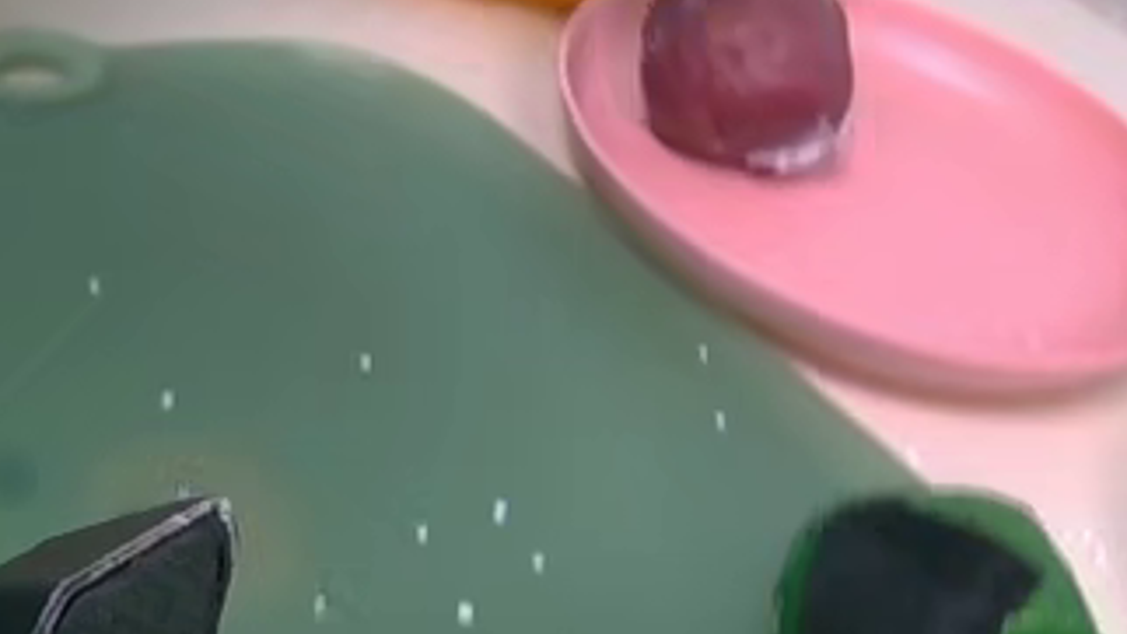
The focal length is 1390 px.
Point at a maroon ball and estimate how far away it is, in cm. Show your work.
Location: (747, 36)
Opposite edges: (642, 61), (852, 61)
Size in pixels = 852 - 642 = 210 px
Physical size ≈ 5.7 cm
Distance = focal length * physical size / size in pixels = 1390 * 5.7 / 210 = 37.7 cm
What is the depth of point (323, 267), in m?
0.318
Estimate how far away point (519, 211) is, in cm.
35.6
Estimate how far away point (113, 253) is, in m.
0.304
